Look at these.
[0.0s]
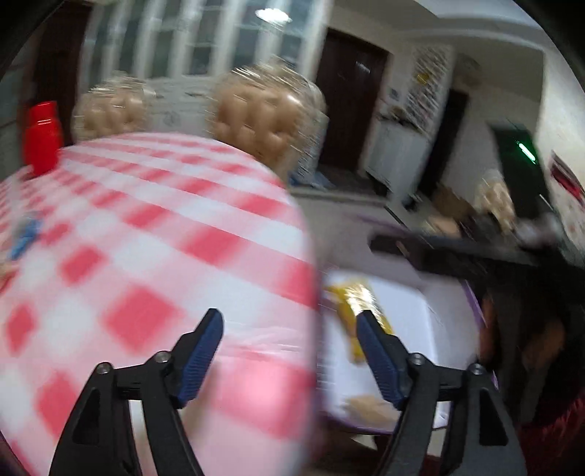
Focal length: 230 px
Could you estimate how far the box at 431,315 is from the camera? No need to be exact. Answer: 36 centimetres
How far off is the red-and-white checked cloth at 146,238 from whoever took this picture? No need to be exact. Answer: 21 centimetres
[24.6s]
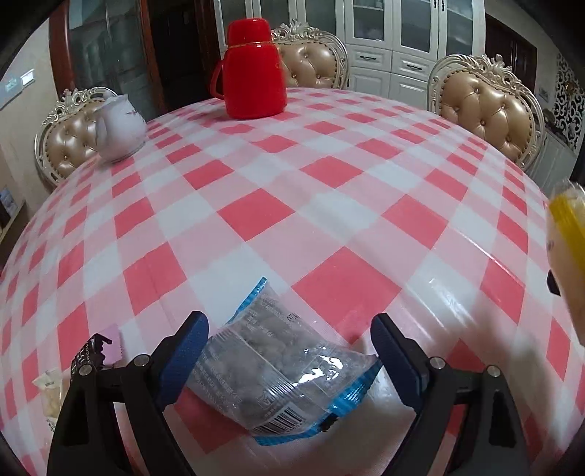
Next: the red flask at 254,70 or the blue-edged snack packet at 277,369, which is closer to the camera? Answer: the blue-edged snack packet
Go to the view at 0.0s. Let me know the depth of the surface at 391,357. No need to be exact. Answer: 7 centimetres
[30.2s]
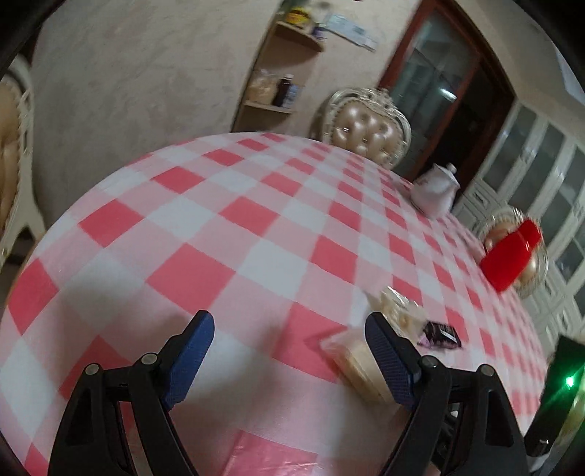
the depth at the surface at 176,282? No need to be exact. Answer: 15 centimetres
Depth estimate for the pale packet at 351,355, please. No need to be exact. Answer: 15 centimetres
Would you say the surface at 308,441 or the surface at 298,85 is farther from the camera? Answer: the surface at 298,85
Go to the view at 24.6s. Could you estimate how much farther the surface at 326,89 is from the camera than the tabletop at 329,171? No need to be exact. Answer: 36 centimetres
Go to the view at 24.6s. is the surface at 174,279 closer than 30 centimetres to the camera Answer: yep
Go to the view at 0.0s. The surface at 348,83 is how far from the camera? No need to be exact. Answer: 228 centimetres
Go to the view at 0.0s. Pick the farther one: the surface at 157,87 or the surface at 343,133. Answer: the surface at 343,133
